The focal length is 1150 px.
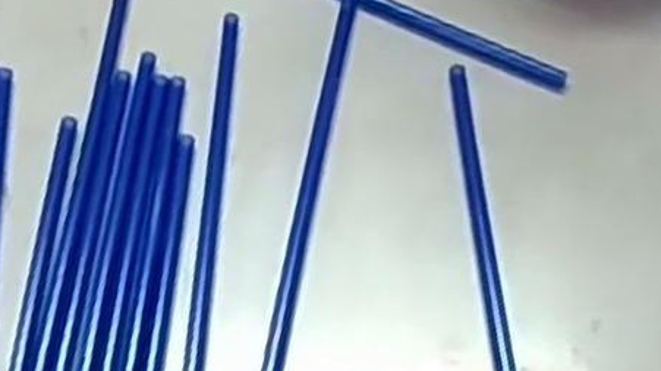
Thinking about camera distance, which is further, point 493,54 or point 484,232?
point 493,54

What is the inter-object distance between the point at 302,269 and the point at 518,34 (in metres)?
0.180

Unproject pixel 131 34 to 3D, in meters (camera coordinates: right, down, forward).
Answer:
(-0.105, -0.079, 0.606)

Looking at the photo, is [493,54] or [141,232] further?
[493,54]

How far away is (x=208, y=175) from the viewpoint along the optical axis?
541 mm

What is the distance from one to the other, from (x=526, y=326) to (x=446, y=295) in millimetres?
36

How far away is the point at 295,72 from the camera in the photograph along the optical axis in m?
0.581

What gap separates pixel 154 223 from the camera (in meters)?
0.521

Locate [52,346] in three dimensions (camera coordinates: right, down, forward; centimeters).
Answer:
(-11.6, 6.7, 47.9)

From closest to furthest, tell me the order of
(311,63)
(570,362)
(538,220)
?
(570,362) → (538,220) → (311,63)

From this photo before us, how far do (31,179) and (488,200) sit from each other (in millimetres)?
213

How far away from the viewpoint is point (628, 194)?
0.538m

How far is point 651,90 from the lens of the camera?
0.577 metres

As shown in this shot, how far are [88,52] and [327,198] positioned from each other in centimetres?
16.0

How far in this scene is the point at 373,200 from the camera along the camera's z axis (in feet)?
1.740

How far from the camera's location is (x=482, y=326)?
483mm

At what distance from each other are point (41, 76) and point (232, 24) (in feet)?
0.334

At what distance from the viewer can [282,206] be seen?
528 mm

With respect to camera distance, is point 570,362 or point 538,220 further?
point 538,220

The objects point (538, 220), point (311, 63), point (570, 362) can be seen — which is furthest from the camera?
point (311, 63)

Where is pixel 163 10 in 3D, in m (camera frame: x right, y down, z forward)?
(-0.089, -0.093, 0.617)

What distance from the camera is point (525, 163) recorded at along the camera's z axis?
544mm

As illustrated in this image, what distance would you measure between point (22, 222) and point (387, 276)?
0.168 meters
